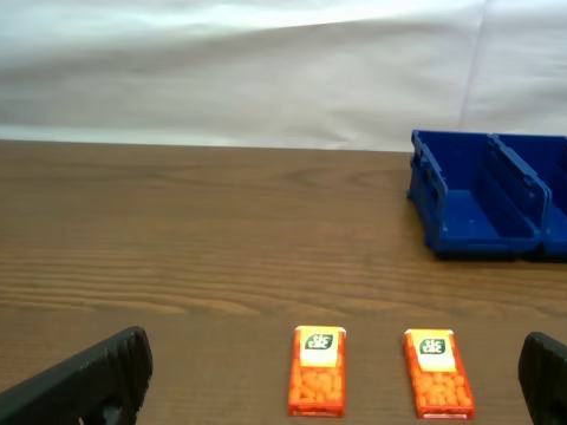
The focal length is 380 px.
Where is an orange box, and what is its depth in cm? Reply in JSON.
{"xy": [444, 400], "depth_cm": 24.9}
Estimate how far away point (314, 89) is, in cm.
56.8
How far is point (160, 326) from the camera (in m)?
0.31
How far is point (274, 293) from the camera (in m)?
0.34
